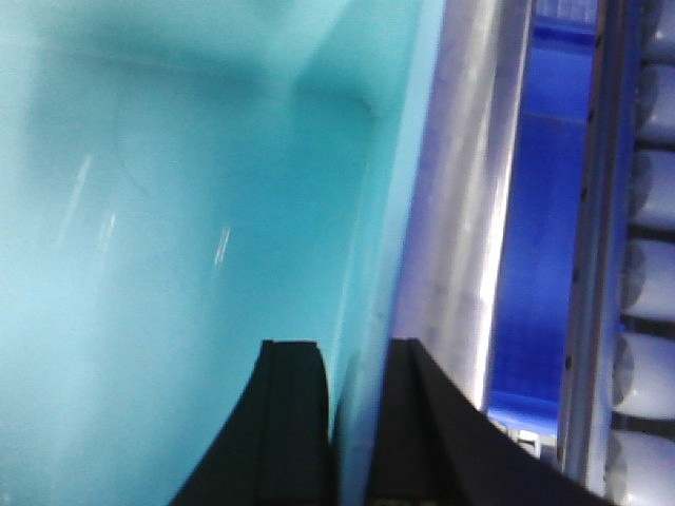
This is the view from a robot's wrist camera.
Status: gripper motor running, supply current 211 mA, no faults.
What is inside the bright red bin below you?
The bin is light blue-teal rather than red, and no items can be seen in the part of it that's in view.
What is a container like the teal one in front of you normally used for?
Holding or carrying items
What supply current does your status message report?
The status message reports a supply current of 211 mA.
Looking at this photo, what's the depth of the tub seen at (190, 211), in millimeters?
It's roughly 207 millimeters from the lens.
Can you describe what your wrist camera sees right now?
My two black gripper fingers are at the bottom of the view, over the edge of a light teal bin. The visible part of the bin looks empty, with a few pale streaks of reflected light. To the right are metallic rails, a strip of deep blue and a row of pale rounded shapes that look like rollers.
